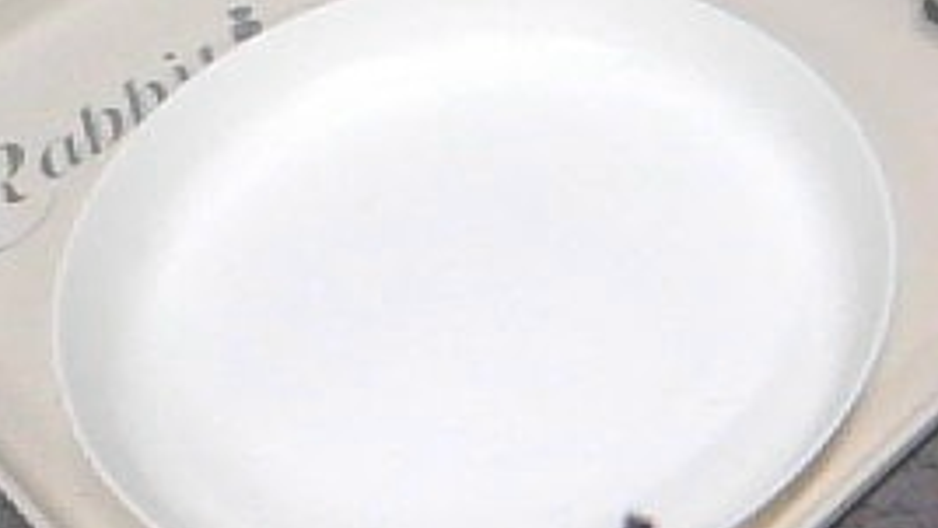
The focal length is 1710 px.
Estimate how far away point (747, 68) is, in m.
0.41
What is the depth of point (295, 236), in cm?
40.4
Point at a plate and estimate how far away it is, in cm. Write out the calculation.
Location: (502, 264)
Edge pixels: (65, 394), (882, 185)
Apparent span = √((882 − 65)² + (394 − 185)²) = 843 px
Real span ≈ 18.2 cm
Distance = focal length × real span / apparent span = 1710 × 18.2 / 843 = 36.9 cm
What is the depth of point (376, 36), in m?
0.43
